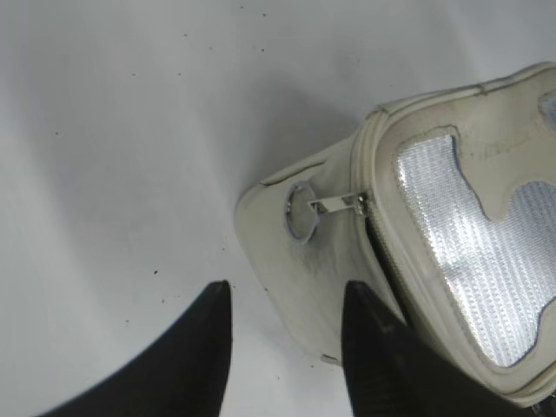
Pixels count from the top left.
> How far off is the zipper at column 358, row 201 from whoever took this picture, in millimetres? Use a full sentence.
The zipper at column 358, row 201 sits 168 mm from the camera.
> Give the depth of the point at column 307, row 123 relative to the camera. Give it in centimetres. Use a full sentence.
The z-distance from the camera to the point at column 307, row 123 is 33.5 cm.
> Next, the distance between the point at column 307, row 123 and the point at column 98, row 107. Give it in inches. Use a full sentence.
Going straight from the point at column 307, row 123 to the point at column 98, row 107 covers 5.9 in.
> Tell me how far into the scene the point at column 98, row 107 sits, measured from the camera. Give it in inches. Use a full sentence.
In this image, the depth of the point at column 98, row 107 is roughly 10.6 in.
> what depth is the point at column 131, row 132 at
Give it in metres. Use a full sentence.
Along the camera's viewing axis, the point at column 131, row 132 is 0.275 m out.
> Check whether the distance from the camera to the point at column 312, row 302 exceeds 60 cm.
Nope
